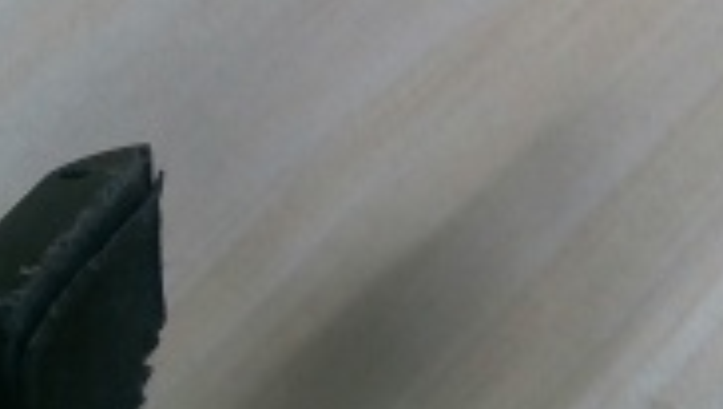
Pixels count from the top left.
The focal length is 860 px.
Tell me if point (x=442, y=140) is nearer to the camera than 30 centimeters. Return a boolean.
true
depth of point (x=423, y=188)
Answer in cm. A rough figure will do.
about 15 centimeters
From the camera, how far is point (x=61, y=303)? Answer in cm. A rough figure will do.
about 7 centimeters
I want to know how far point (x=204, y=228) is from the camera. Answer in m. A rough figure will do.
about 0.14 meters
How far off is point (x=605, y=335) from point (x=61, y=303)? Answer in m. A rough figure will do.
about 0.10 meters
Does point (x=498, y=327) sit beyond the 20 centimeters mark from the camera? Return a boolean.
false
